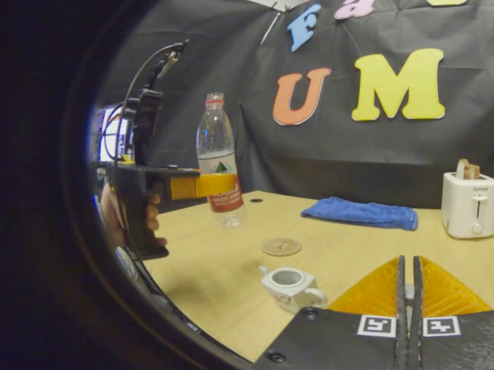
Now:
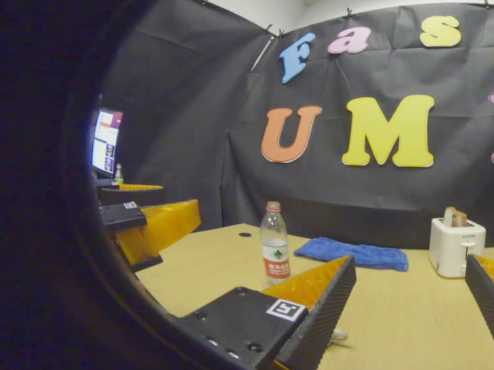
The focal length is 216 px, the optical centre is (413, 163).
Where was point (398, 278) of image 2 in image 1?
[405, 238]
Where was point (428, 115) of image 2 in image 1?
[438, 67]
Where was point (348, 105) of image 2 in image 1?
[356, 63]
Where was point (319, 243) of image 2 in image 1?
[328, 203]
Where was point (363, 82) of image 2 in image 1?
[371, 42]
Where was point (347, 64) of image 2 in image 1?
[354, 27]
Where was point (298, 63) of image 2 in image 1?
[306, 32]
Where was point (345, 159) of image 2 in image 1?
[355, 115]
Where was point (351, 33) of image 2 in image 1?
[356, 0]
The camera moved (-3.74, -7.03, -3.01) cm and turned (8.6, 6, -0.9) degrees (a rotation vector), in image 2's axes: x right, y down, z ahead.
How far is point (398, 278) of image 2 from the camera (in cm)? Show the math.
Match in image 1: (405, 238)
Lens distortion: too large to triangulate
Estimated depth: about 51.3 cm
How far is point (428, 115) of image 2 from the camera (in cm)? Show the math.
Match in image 1: (438, 67)
Lens distortion: too large to triangulate
Estimated depth: about 79.0 cm
